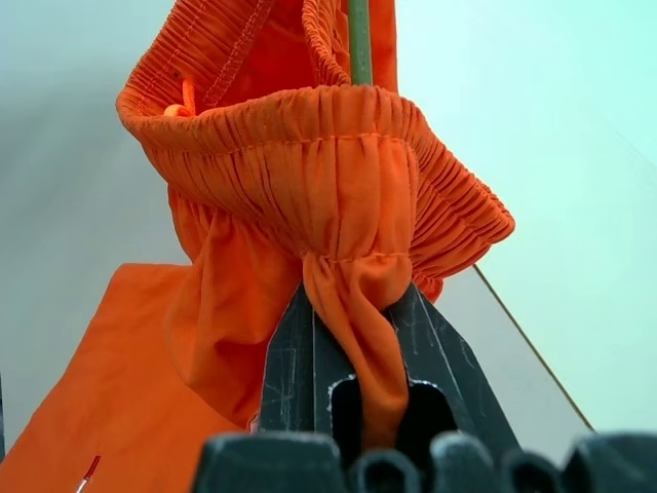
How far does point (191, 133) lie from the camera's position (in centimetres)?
8.4

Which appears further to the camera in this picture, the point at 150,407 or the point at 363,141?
the point at 150,407

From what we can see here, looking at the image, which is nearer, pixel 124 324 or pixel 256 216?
pixel 256 216

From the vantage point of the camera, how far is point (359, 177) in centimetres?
6.4

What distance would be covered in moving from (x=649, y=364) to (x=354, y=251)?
472mm

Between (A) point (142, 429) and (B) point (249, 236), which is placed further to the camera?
(A) point (142, 429)

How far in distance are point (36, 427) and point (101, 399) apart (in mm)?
38

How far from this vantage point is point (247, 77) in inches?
7.04

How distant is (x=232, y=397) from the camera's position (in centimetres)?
11.3

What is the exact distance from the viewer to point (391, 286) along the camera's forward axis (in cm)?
6.7

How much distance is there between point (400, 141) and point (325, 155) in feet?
0.044

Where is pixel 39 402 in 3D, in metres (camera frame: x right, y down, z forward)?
(-0.185, 0.102, 0.262)

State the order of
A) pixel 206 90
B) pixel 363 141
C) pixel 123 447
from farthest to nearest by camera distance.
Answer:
pixel 123 447 → pixel 206 90 → pixel 363 141

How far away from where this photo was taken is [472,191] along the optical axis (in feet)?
0.316

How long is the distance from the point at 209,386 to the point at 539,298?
395 millimetres

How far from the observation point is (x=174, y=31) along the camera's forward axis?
0.166 metres

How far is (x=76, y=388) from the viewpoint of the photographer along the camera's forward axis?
263 mm

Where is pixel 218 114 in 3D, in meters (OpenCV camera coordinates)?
(-0.020, -0.025, 0.076)

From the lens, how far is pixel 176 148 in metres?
0.095

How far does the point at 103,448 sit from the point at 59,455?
2.5 centimetres

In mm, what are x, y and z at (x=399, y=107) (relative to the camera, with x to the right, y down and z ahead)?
(13, -23, 66)

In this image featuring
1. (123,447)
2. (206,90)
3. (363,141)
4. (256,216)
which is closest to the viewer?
(363,141)

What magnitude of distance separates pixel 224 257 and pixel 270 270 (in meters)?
0.015
